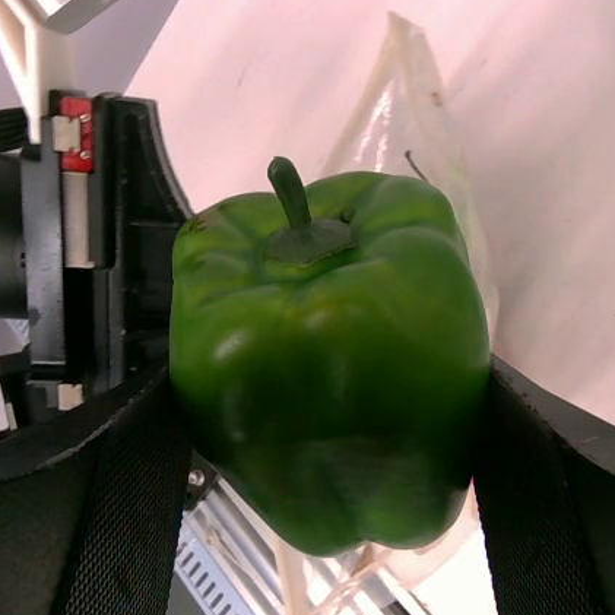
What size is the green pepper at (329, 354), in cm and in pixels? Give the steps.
Real size ≈ 9.1 cm
Endpoints: (322, 556), (336, 176)
Apparent size = √((336 - 322)² + (556 - 176)²) = 380 px
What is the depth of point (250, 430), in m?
0.11
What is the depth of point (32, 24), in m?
0.17
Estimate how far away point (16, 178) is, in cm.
18.7
